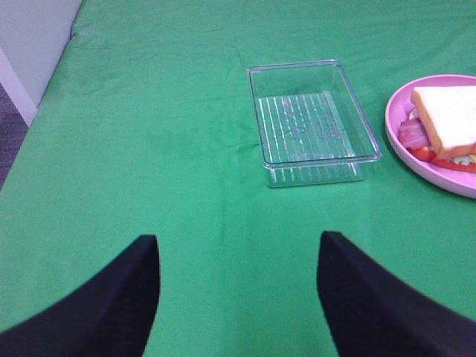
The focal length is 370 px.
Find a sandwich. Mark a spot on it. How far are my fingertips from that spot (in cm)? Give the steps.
Where the fingertips would meet: pixel (236, 258), depth: about 12.1 cm
Sandwich: pixel (447, 126), depth: about 42.8 cm
Forward = object depth - fingertip depth = 42.8 - 12.1 = 30.7 cm
Right of the fingertips: about 24.4 cm
Down from the fingertips: about -7.3 cm
Total distance = sqrt(forward^2 + right^2 + down^2) = sqrt(30.7^2 + 24.4^2 + (-7.3)^2) = 39.9 cm
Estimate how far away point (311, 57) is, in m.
0.62
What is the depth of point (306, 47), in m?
0.64
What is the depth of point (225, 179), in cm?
45.8
